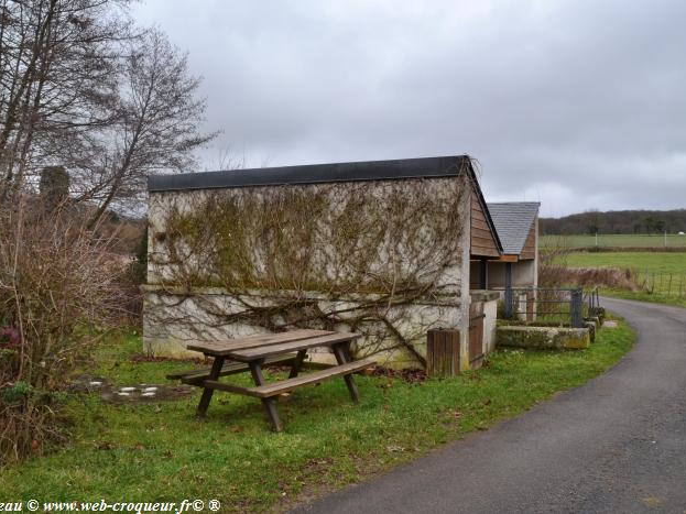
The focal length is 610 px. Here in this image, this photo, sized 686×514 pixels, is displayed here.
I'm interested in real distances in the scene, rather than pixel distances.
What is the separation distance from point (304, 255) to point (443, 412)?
4.49 metres

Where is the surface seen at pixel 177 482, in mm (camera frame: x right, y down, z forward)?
(-1226, 1676, 4516)

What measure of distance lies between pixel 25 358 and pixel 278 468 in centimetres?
232

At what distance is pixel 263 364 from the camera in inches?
268

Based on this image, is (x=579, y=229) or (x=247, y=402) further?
(x=579, y=229)

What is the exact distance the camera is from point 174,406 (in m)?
7.32

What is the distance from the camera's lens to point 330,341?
292 inches

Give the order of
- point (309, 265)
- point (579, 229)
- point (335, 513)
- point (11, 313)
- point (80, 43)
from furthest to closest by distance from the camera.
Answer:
point (579, 229)
point (80, 43)
point (309, 265)
point (11, 313)
point (335, 513)

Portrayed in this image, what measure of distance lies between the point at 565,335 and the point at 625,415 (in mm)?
5179

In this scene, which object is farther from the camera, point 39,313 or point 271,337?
point 271,337

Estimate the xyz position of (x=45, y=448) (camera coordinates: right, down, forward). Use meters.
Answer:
(-2.54, 1.64, 5.17)

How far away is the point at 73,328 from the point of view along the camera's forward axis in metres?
5.58

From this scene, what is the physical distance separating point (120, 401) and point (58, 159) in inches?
347

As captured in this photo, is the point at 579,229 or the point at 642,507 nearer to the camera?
the point at 642,507

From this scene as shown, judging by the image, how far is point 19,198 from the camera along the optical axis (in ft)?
20.5

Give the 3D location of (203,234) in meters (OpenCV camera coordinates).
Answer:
(-2.69, -0.42, 11.69)

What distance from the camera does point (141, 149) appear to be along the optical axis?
696 inches

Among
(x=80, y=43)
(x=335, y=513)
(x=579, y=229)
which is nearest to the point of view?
(x=335, y=513)

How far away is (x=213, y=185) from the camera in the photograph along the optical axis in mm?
11665

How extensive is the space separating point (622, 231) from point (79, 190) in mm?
57150

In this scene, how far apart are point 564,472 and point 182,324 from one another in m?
8.14

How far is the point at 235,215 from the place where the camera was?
37.5 ft

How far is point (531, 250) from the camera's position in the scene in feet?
59.4
